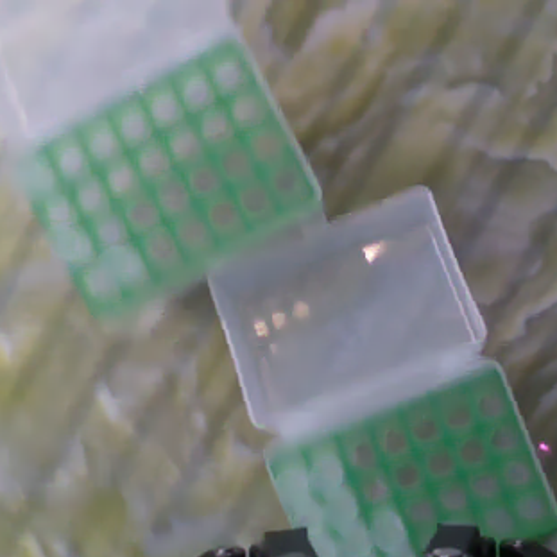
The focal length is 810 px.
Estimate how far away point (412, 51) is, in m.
0.511
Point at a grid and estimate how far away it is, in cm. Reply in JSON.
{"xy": [174, 179], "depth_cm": 38.3}
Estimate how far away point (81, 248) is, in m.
0.383
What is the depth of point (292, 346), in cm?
51.7
